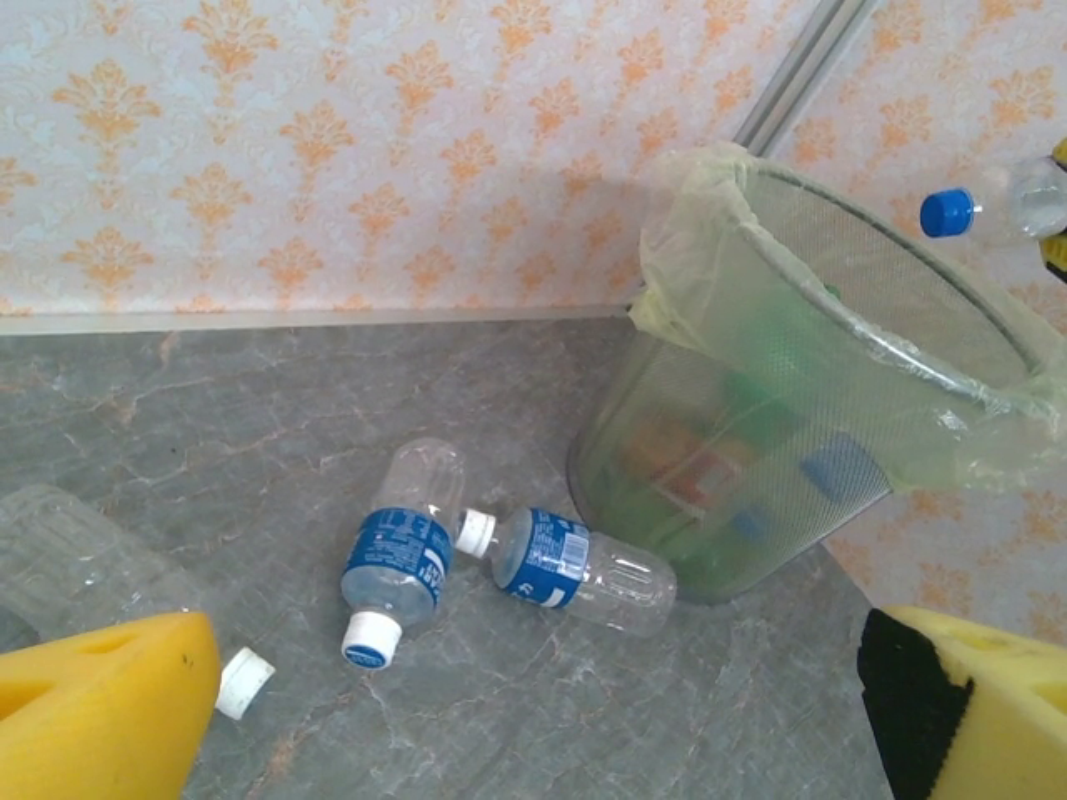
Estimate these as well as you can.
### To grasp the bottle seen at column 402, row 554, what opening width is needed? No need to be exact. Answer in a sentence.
The width of the bottle seen at column 402, row 554 is 6 cm.

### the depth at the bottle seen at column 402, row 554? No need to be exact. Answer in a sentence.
The bottle seen at column 402, row 554 is at a depth of 40 cm.

